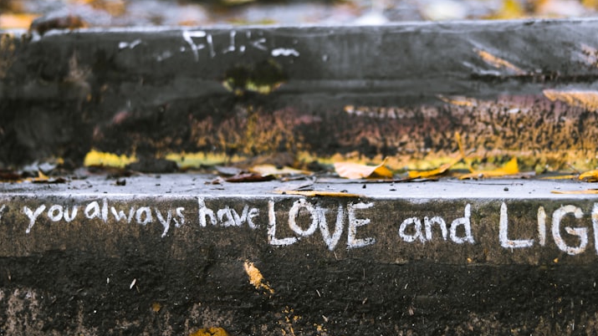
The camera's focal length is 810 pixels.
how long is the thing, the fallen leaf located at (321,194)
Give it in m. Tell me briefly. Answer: At full length, the fallen leaf located at (321,194) measures close to 0.078 metres.
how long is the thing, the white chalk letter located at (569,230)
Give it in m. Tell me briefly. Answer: At full length, the white chalk letter located at (569,230) measures close to 0.045 metres.
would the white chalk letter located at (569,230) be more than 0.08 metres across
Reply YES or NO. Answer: NO.
